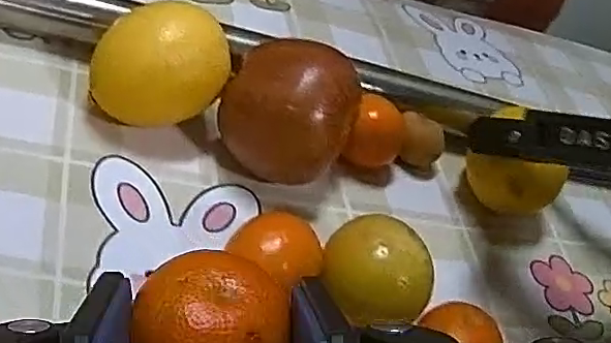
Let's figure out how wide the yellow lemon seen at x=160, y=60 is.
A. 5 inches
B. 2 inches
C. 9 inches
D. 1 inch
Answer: B
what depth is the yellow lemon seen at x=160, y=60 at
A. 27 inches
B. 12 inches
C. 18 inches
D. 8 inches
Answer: B
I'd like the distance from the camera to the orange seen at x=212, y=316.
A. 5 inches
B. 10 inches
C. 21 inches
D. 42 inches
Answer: A
